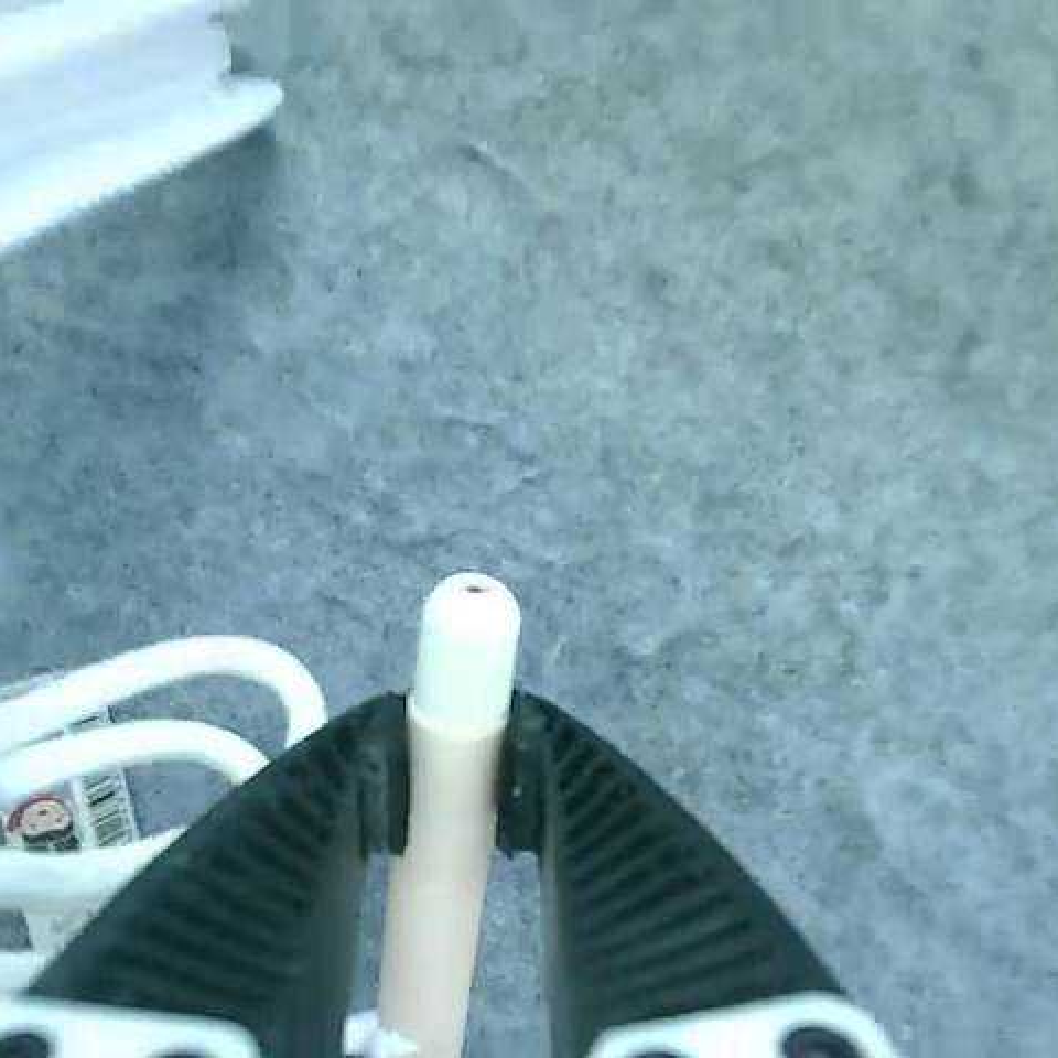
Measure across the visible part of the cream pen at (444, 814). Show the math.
True size: about 1.1 cm
Opposite edges: (408, 810), (494, 820)
Size in the image = sqrt((494 - 408)^2 + (820 - 810)^2) = 87 px
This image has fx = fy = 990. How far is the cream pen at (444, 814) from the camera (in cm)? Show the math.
Distance = focal length * true size / size in the image = 990 * 1.1 / 87 = 12.5 cm
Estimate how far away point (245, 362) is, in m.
0.184
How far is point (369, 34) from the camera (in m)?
0.182
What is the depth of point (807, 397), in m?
0.175
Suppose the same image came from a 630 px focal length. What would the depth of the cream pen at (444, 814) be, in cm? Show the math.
Distance = focal length * true size / size in the image = 630 * 1.1 / 87 = 8.0 cm
